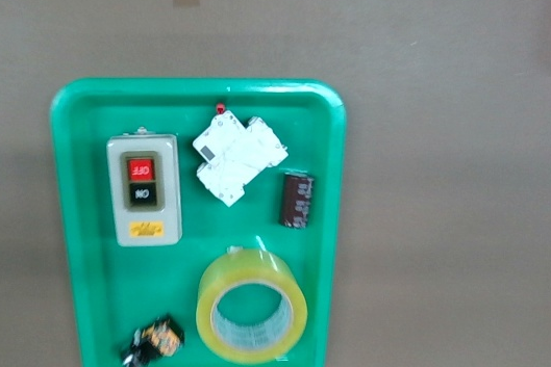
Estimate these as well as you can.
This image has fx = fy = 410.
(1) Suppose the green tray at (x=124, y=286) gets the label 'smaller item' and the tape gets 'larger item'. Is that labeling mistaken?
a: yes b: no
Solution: a: yes
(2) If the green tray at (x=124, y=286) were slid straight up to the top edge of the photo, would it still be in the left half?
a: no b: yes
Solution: b: yes
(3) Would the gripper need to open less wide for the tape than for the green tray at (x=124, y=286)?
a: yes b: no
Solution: a: yes
